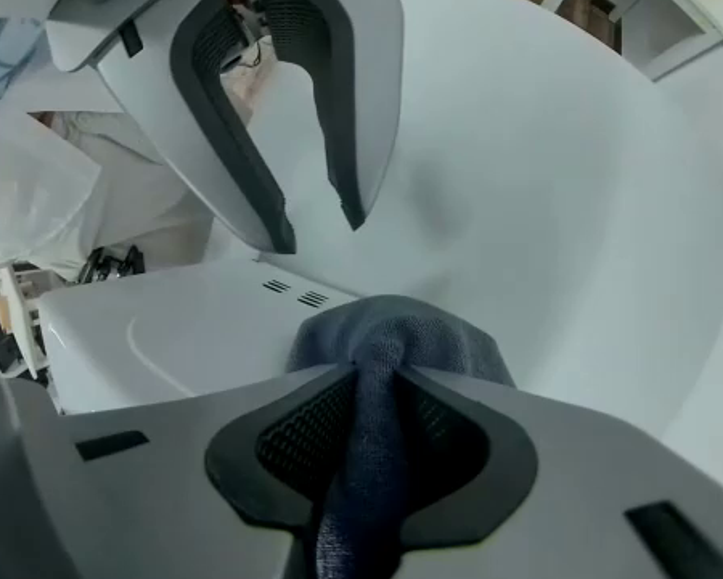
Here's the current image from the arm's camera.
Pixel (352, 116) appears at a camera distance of 7.4 centimeters.
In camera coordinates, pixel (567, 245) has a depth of 25.6 centimeters.
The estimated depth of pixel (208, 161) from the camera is 7.1 centimeters.
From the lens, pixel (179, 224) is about 37.7 centimeters away.
